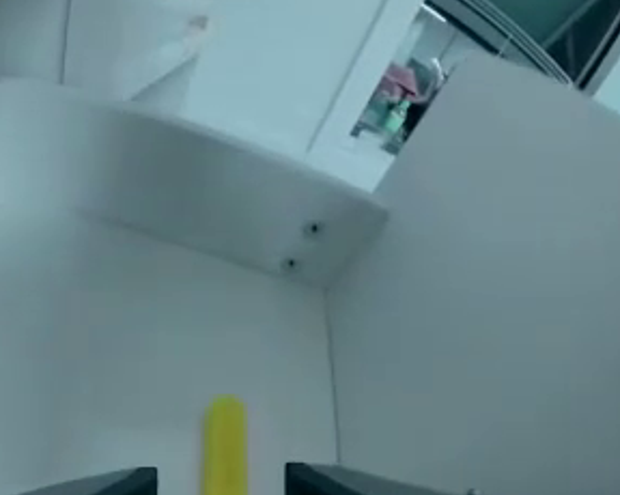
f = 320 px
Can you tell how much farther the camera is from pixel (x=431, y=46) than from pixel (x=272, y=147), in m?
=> 0.342 metres
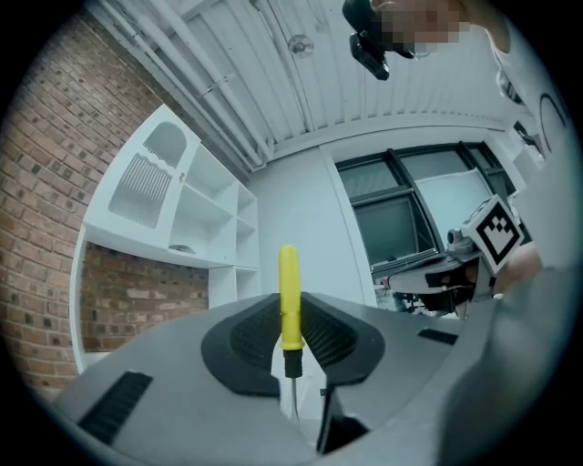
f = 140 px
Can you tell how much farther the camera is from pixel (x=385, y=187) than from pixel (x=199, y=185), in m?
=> 0.761 metres
